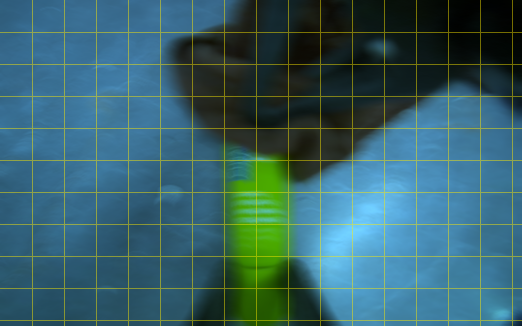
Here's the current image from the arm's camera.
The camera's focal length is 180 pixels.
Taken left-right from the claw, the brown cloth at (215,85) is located 0.022 m left.
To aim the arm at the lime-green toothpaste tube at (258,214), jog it 0.001 m left and 0.027 m up.
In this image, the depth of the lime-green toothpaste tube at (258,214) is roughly 0.089 m.
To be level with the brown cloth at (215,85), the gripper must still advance 0.036 m.
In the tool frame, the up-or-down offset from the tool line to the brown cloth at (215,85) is 0.080 m up.
